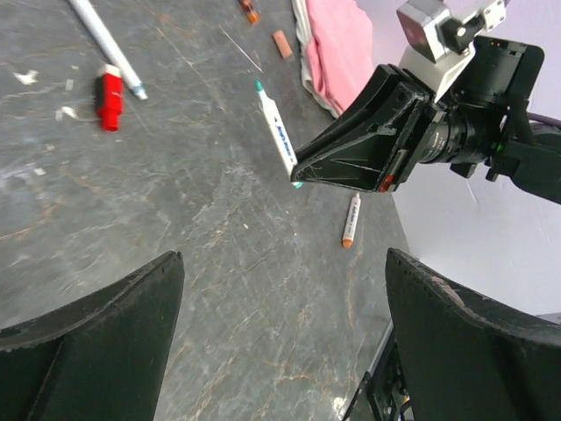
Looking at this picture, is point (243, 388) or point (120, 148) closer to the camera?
point (120, 148)

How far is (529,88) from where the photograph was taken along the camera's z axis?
33.0 cm

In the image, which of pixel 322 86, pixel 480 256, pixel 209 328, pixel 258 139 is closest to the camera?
pixel 209 328

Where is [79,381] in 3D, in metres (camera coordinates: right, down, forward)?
(-0.039, 0.034, 0.074)

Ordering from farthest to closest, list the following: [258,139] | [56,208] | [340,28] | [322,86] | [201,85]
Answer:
[340,28]
[322,86]
[258,139]
[201,85]
[56,208]

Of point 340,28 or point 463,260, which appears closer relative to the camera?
point 340,28

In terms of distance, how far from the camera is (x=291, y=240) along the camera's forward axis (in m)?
0.38

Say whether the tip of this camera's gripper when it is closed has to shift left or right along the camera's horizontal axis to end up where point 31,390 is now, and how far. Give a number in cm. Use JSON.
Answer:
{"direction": "left", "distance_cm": 4.1}

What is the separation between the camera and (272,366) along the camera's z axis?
313 millimetres

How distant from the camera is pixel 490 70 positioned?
1.074 feet

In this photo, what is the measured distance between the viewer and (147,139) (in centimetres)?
26.0

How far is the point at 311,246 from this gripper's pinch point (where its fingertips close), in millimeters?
269

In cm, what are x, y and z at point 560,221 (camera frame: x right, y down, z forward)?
(48.7, 1.9, 64.4)

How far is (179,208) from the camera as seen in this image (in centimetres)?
26.9

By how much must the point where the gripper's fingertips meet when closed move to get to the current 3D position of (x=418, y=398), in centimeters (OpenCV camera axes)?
(3.9, 3.6, -4.0)

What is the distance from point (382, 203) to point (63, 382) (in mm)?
635

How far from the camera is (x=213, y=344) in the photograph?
0.27 meters

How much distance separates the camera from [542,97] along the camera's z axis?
61.4cm

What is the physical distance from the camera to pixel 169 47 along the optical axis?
11.81 inches

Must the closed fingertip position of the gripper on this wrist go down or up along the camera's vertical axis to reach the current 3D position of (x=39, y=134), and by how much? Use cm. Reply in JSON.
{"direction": "up", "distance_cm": 5.9}

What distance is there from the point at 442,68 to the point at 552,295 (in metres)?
0.60

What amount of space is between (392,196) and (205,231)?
1.697 ft

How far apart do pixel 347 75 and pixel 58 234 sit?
46.4cm

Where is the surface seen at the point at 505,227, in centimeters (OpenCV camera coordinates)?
(41.6, 3.1, 68.9)

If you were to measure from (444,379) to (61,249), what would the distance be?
186mm

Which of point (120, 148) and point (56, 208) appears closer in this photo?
point (56, 208)

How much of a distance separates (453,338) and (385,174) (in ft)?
0.86
